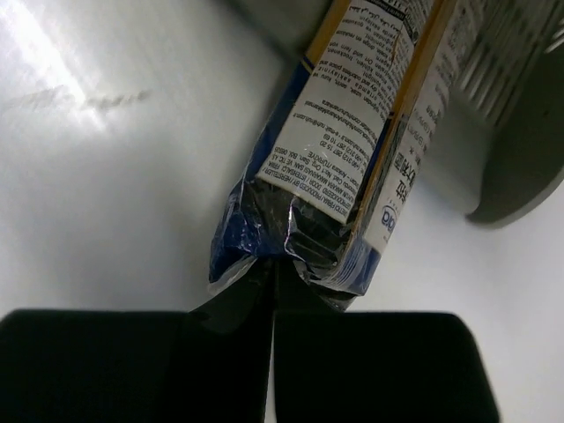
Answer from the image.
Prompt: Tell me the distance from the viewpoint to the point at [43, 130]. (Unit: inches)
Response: 4.9 inches.

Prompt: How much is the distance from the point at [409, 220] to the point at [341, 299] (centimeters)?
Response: 9.5 centimeters.

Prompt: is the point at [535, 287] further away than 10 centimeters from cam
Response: Yes.

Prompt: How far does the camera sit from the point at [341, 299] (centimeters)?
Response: 14.0 centimeters.

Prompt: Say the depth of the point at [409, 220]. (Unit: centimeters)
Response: 21.4 centimeters.

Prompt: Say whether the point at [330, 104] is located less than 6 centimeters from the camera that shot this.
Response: No.

